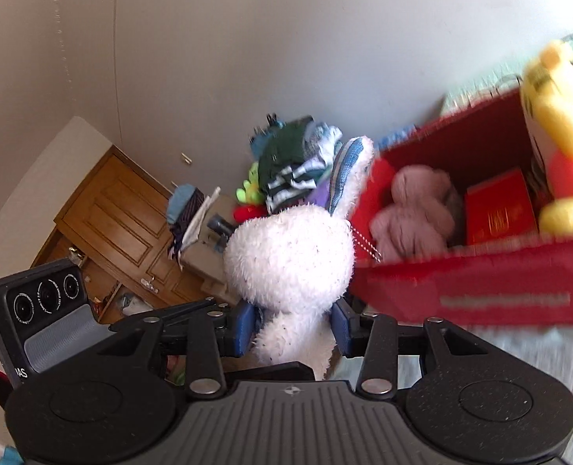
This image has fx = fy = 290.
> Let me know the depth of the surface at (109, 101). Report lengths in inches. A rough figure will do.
63 inches
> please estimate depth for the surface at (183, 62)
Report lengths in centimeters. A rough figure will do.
100 centimeters
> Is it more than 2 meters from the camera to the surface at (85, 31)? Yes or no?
No
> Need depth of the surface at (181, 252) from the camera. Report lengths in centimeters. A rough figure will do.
123 centimeters
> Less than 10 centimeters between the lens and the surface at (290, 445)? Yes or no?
Yes
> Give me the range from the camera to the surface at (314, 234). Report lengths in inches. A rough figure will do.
5 inches
